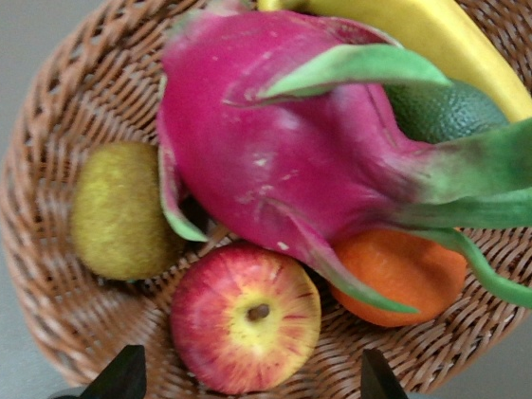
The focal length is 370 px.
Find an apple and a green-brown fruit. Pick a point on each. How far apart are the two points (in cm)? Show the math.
Apple: at (246, 318), depth ~ 16.2 cm
Green-brown fruit: at (121, 209), depth ~ 16.2 cm
Difference across the image ~ 7.3 cm
Depth difference = 16.2 - 16.2 = 0.0 cm
Total distance = sqrt(difference across the image**2 + depth difference**2) = sqrt(7.3**2 + 0.0**2) = 7.3 cm
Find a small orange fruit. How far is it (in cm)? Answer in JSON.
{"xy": [403, 275], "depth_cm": 16.9}
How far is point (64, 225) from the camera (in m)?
0.175
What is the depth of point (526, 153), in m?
0.111
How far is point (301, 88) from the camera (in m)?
0.122
